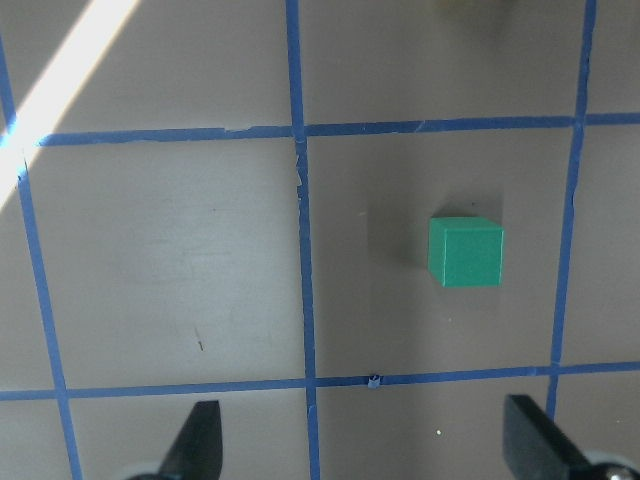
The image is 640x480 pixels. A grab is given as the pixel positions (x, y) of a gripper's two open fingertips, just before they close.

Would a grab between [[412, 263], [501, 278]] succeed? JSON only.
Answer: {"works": true}

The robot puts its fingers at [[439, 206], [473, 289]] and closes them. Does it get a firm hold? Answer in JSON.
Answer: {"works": true}

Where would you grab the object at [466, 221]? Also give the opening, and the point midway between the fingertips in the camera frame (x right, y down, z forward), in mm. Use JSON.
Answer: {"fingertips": [[410, 252], [510, 246]], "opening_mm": 89, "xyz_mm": [122, 9, 414]}

